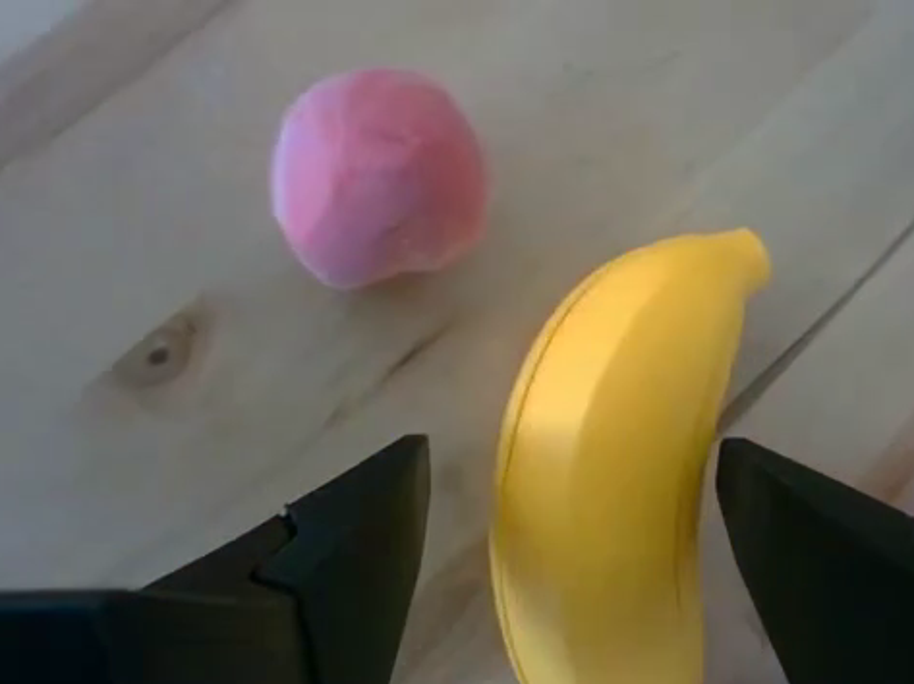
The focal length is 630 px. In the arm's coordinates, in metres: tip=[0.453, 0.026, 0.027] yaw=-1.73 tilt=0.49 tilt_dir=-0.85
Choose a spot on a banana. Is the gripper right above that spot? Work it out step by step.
Banana: pixel (623, 379)
Where the gripper would land: (577, 463)
Offset right in the image ≈ 0.002 m
Offset up in the image ≈ 0.014 m
Image right, in the arm's axes = (cos(yaw), sin(yaw)) = (cos(-1.73), sin(-1.73)) = (-0.159, -0.987)
Image up, in the arm's axes = (-sin(yaw), cos(yaw)) = (0.987, -0.159)
Move = offset right × image right + offset up × image up = 0.002 × (-0.159, -0.987) + 0.014 × (0.987, -0.159) = (0.013, -0.004) m
Goal = tip + move = (0.453, 0.026) + (0.013, -0.004) = (0.466, 0.022) m
Length of the move = √(0.013² + (-0.004)²) = 0.014 m
Lined up (within 0.02 m)? 0.014 < 0.02, so yes
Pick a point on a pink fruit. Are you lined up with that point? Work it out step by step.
Pink fruit: pixel (379, 163)
Where the gripper would land: (577, 463)
Offset right in the image ≈ -0.035 m
Offset up in the image ≈ 0.046 m
Image right, in the arm's axes = (cos(yaw), sin(yaw)) = (cos(-1.73), sin(-1.73)) = (-0.159, -0.987)
Image up, in the arm's axes = (-sin(yaw), cos(yaw)) = (0.987, -0.159)
Move = offset right × image right + offset up × image up = -0.035 × (-0.159, -0.987) + 0.046 × (0.987, -0.159) = (0.051, 0.027) m
Goal = tip + move = (0.453, 0.026) + (0.051, 0.027) = (0.504, 0.053) m
Length of the move = √(0.051² + 0.027²) = 0.058 m
Lined up (within 0.02 m)? 0.058 ≥ 0.02, so no
